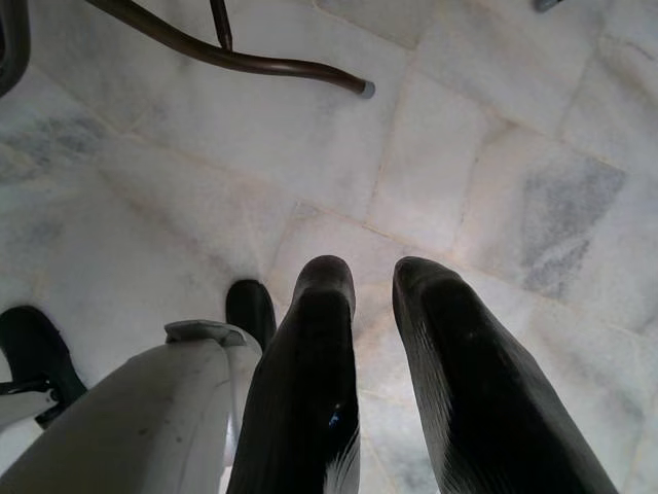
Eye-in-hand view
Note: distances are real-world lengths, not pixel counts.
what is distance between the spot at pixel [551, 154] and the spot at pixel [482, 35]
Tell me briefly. About 22.5 centimeters.
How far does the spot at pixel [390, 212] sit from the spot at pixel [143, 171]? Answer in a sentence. That's roughly 37.6 centimeters.
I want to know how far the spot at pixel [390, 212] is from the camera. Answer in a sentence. I'd say 65.5 centimeters.
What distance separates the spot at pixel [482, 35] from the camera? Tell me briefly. 66.1 centimeters, roughly.
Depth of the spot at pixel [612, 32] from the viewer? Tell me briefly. About 68.4 centimeters from the camera.
